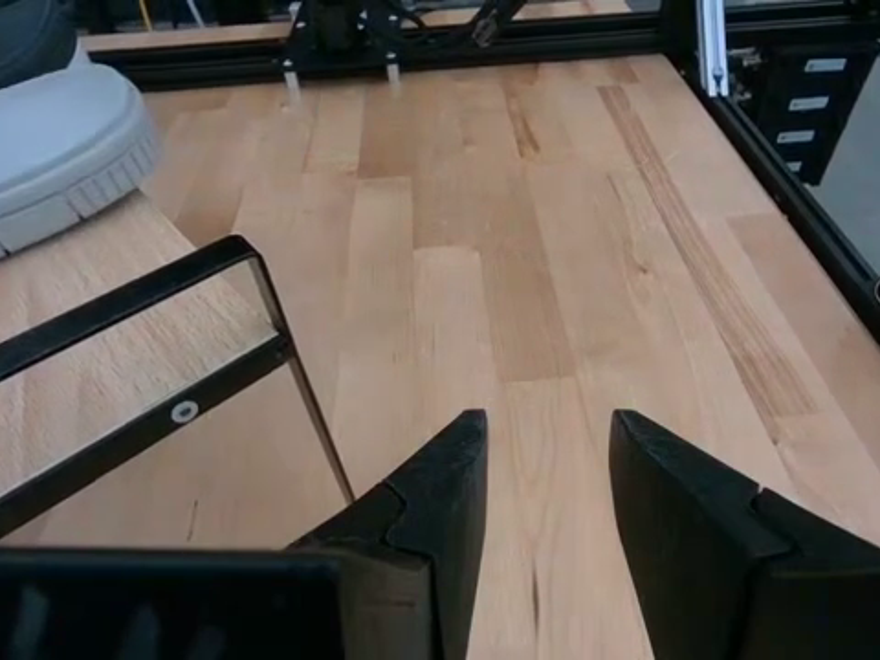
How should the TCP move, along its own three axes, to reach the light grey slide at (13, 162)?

left 171 millimeters, then up 43 millimeters, then forward 113 millimeters

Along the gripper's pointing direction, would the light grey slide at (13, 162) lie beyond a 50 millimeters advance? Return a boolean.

true

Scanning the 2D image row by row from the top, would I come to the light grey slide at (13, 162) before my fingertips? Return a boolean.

true

